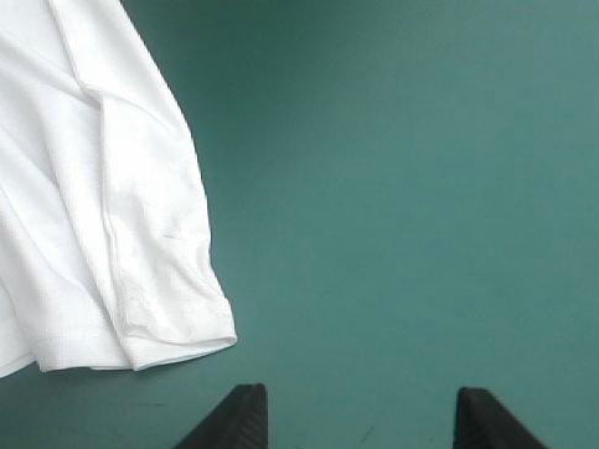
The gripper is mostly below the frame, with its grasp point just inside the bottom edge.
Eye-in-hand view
Operator: In this picture, the white cloth at (87,272) is left of the gripper or right?
A. right
B. left
Robot: B
Operator: Tell me the along-axis distance from the gripper's tips to the white cloth at (87,272).
A. 8.0 inches
B. 4.1 inches
C. 2.1 inches
Robot: A
